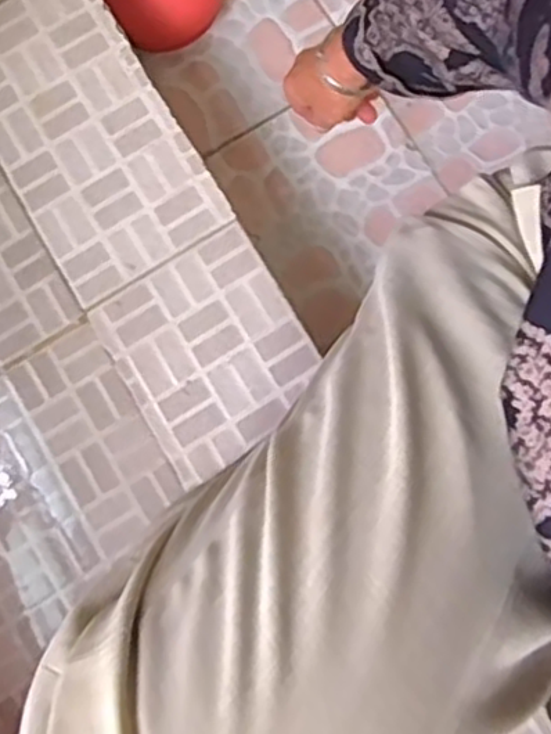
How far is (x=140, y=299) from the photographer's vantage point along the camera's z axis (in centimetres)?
73.2

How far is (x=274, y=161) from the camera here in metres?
0.888

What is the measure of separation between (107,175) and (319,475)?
0.455 metres

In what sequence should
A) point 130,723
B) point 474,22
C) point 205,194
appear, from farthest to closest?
point 205,194
point 474,22
point 130,723

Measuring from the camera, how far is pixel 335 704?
1.017 feet

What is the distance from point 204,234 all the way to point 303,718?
0.492 metres

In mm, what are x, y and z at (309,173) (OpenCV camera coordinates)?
(37, -215, 890)

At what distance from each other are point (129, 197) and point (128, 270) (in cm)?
6.7

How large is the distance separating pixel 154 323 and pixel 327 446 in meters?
0.394

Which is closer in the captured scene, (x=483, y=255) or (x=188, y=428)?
(x=483, y=255)

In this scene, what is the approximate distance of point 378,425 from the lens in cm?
37.5

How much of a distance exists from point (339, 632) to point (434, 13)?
330 millimetres

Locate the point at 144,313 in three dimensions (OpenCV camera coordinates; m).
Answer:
(-0.117, -0.050, 0.732)

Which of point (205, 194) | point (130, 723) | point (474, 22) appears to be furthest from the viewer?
point (205, 194)

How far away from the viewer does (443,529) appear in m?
0.351

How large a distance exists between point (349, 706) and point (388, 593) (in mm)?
39

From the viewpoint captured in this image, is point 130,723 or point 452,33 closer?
point 130,723

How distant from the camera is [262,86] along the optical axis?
2.899 ft

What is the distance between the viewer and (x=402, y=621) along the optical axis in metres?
0.329

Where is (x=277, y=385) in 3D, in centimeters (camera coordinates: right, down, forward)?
(-0.1, 1.0, 74.2)

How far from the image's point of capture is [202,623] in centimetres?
32.8

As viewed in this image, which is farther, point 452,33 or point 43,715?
point 452,33

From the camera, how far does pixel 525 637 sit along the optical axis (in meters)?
0.361
